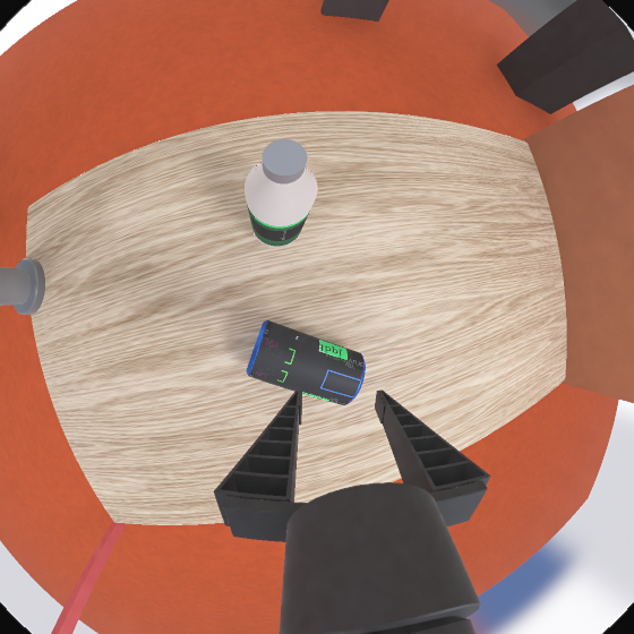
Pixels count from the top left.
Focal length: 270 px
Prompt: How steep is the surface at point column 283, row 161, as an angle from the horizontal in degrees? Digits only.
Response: 0

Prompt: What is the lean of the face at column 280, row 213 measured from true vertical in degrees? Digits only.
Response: 28

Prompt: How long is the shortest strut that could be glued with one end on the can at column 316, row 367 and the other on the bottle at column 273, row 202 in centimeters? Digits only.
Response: 8.6

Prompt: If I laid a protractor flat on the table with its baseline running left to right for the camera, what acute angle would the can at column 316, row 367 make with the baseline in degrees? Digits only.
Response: 21

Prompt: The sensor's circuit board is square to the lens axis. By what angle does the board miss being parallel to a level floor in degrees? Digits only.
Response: 10

